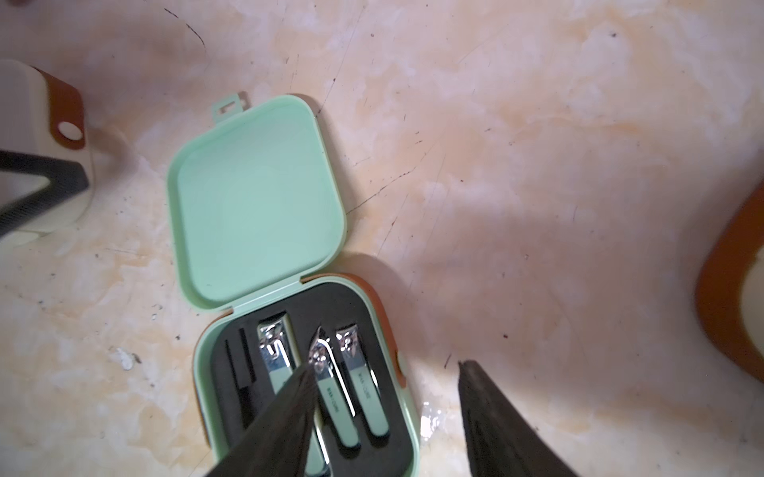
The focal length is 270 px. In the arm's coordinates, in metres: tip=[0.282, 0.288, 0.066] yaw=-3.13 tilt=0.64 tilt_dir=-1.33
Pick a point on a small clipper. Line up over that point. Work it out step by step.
Small clipper: at (362, 378)
Spot straight below the gripper: (399, 350)
Gap right in the picture ~ -0.019 m
Gap up in the picture ~ -0.013 m
Picture right, in the arm's axes = (cos(yaw), sin(yaw)) = (cos(-3.13), sin(-3.13)) = (-1.000, -0.012)
Picture up, in the arm's axes = (-sin(yaw), cos(yaw)) = (0.012, -1.000)
Move = gap right * picture right + gap up * picture up = -0.019 * (-1.000, -0.012) + (-0.013) * (0.012, -1.000) = (0.019, 0.013) m
New position = tip + move = (0.282, 0.288) + (0.019, 0.013) = (0.301, 0.301) m
Distance to move = sqrt(0.019**2 + 0.013**2) = 0.023 m
Lined up to begin with (within 0.02 m)? 0.023 >= 0.02, so no
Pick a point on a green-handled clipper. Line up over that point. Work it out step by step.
Green-handled clipper: at (271, 330)
Spot straight below the gripper: (399, 350)
Gap right in the picture ~ -0.070 m
Gap up in the picture ~ 0.010 m
Picture right, in the arm's axes = (cos(yaw), sin(yaw)) = (cos(-3.13), sin(-3.13)) = (-1.000, -0.012)
Picture up, in the arm's axes = (-sin(yaw), cos(yaw)) = (0.012, -1.000)
Move = gap right * picture right + gap up * picture up = -0.070 * (-1.000, -0.012) + 0.010 * (0.012, -1.000) = (0.070, -0.009) m
New position = tip + move = (0.282, 0.288) + (0.070, -0.009) = (0.352, 0.279) m
Distance to move = sqrt(0.070**2 + (-0.009)**2) = 0.071 m
Lined up to begin with (within 0.02 m)? 0.071 >= 0.02, so no
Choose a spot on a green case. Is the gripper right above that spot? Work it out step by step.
Green case: at (258, 225)
Spot straight below the gripper: (399, 350)
Gap right in the picture ~ -0.088 m
Gap up in the picture ~ 0.067 m
Picture right, in the arm's axes = (cos(yaw), sin(yaw)) = (cos(-3.13), sin(-3.13)) = (-1.000, -0.012)
Picture up, in the arm's axes = (-sin(yaw), cos(yaw)) = (0.012, -1.000)
Move = gap right * picture right + gap up * picture up = -0.088 * (-1.000, -0.012) + 0.067 * (0.012, -1.000) = (0.089, -0.066) m
New position = tip + move = (0.282, 0.288) + (0.089, -0.066) = (0.371, 0.222) m
Distance to move = sqrt(0.089**2 + (-0.066)**2) = 0.111 m
Lined up (within 0.02 m)? 0.111 >= 0.02, so no
